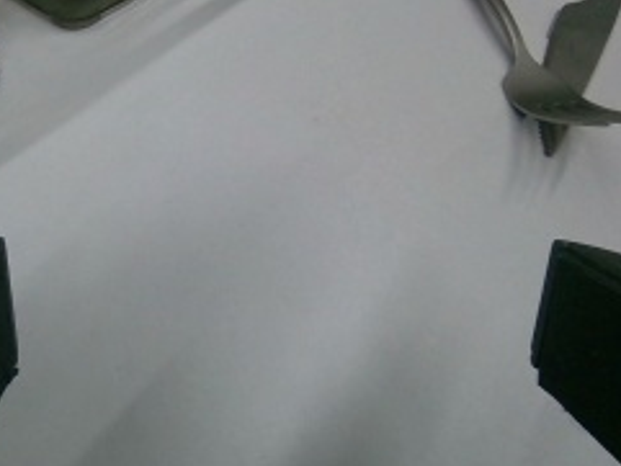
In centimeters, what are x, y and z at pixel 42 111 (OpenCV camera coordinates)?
(-8.7, -3.9, 17.0)

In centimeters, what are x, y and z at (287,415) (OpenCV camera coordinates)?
(-0.6, 4.2, 13.0)

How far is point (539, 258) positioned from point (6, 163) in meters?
0.159

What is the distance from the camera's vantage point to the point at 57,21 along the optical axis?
0.194m

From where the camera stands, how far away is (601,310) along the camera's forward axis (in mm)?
84

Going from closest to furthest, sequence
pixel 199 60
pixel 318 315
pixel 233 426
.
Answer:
1. pixel 233 426
2. pixel 318 315
3. pixel 199 60

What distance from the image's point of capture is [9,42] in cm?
18.6

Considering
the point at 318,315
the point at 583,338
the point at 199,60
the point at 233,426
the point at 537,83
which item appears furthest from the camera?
the point at 537,83

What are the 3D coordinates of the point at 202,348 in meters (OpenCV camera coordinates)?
(-0.027, 0.028, 0.135)

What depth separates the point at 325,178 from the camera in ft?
0.578

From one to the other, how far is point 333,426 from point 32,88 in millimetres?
142

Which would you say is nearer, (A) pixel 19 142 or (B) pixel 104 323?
(B) pixel 104 323

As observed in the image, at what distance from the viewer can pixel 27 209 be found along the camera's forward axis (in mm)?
147

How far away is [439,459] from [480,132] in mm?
115

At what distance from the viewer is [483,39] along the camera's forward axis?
0.237 m

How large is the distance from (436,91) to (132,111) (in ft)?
0.360

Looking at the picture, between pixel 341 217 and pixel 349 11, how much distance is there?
109mm

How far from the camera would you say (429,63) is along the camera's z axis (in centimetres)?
22.1

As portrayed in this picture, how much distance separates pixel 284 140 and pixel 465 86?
3.04 inches

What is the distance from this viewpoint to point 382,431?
0.436ft

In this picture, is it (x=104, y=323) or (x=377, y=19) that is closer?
(x=104, y=323)

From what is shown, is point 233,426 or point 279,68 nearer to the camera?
point 233,426

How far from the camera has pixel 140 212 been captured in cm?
15.5
